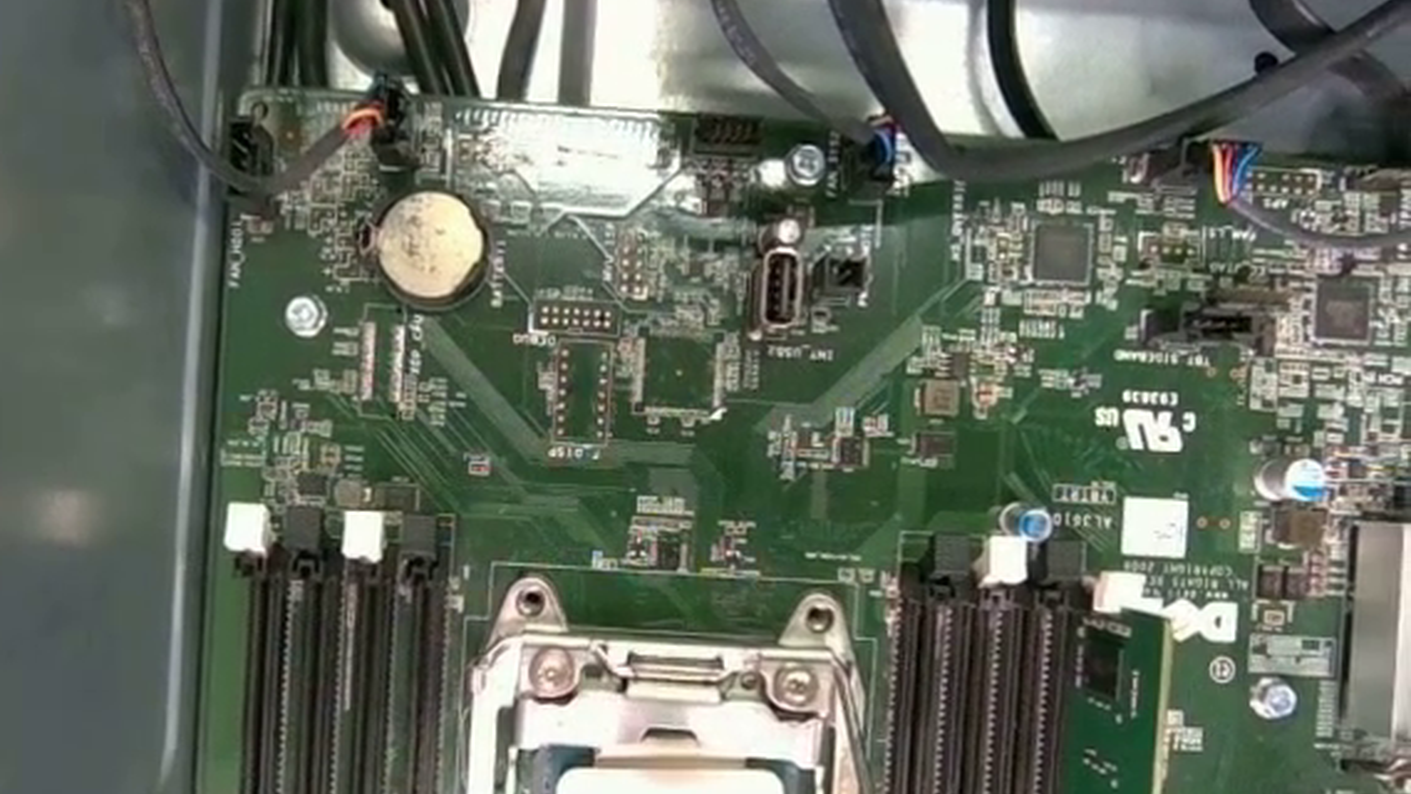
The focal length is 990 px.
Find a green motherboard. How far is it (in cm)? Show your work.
Pixel: (698, 373)
Edge pixels: (213, 581), (1351, 584)
Apparent span = sqrt((1351 - 213)**2 + (584 - 581)**2) = 1138 px
True span ~ 22.4 cm
Depth = focal length * true span / apparent span = 990 * 22.4 / 1138 = 19.5 cm
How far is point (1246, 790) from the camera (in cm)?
19.5
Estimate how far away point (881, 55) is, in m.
0.146
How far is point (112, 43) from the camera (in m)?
0.146
